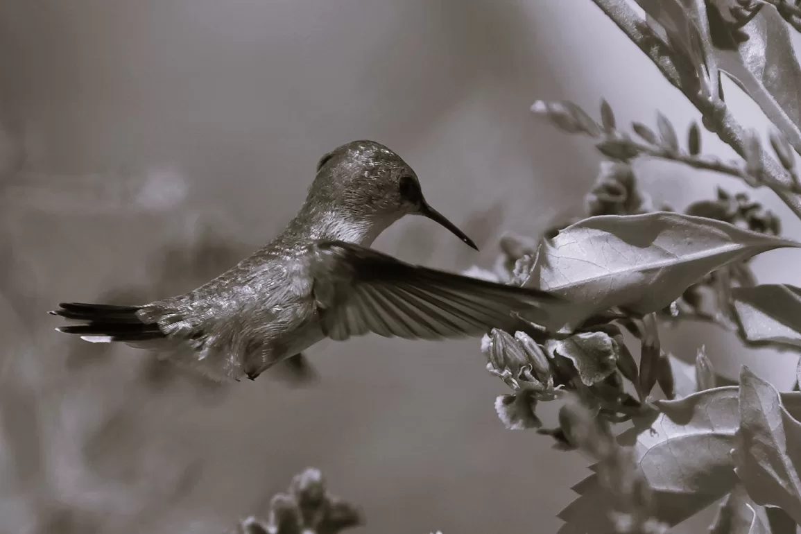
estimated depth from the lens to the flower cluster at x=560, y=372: 14 cm.
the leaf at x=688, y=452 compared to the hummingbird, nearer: The leaf.
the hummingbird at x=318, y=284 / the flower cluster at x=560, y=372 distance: 5 cm.
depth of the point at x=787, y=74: 15 cm.
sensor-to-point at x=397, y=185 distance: 18 cm.
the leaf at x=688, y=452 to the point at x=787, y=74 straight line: 6 cm.
